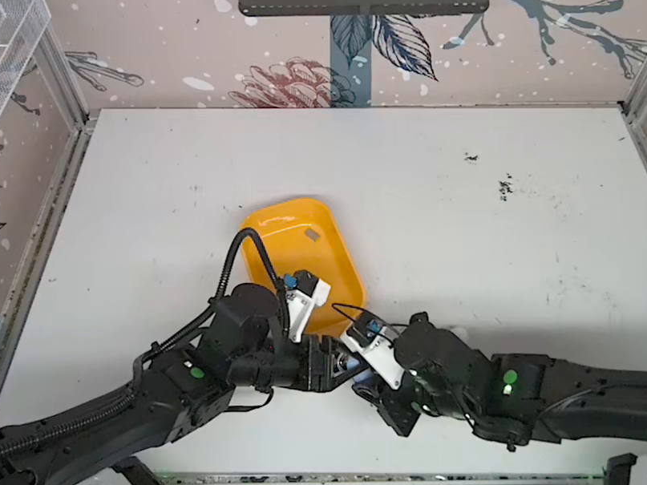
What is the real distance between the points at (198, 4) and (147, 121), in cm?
28.8
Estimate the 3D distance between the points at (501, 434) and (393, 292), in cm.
39.4
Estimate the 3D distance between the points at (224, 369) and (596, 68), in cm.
97.0
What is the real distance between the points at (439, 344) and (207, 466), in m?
0.424
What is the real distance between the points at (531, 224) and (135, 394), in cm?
75.9
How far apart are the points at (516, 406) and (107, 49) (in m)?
0.974
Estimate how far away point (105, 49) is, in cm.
116.8
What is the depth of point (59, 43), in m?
1.143
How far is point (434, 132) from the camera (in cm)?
121.8
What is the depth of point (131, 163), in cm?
116.6
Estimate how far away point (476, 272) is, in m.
0.986
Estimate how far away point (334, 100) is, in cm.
126.3
